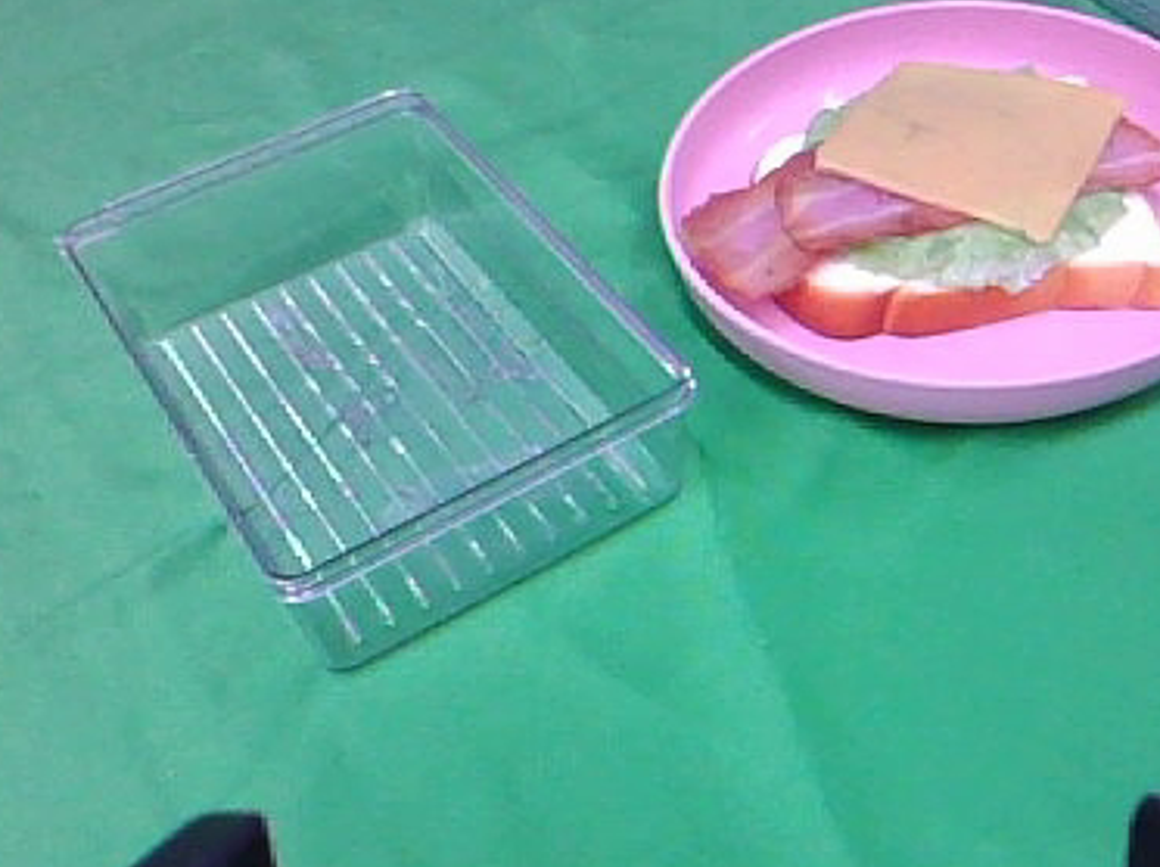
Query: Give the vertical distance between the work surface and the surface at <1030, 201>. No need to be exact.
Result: 3 cm.
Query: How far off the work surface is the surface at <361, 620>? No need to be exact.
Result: 2 cm.
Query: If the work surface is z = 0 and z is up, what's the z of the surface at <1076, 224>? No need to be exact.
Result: 3 cm.
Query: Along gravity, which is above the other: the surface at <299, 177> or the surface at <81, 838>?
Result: The surface at <299, 177>.
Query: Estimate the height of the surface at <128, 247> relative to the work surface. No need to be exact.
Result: 3 cm.
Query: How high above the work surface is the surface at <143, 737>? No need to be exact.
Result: 0 cm.
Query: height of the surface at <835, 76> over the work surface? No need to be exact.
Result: 2 cm.
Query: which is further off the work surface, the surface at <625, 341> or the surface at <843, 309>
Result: The surface at <625, 341>.
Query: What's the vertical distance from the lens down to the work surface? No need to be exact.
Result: 36 cm.
